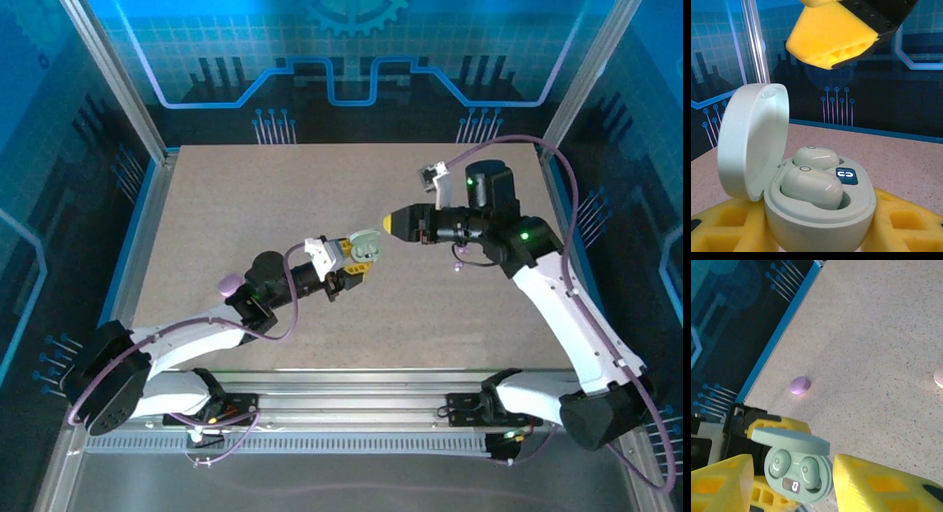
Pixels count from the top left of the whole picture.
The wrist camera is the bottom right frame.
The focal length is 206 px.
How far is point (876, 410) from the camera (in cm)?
41.2
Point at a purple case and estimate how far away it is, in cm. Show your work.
Pixel: (800, 385)
Edges: (790, 390), (810, 380)
Apparent size = √((810 - 790)² + (390 - 380)²) = 22 px
Real size ≈ 6.1 cm
Distance = focal length × real size / apparent size = 206 × 6.1 / 22 = 57.1 cm
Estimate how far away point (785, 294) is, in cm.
80.6
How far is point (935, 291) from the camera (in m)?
0.419
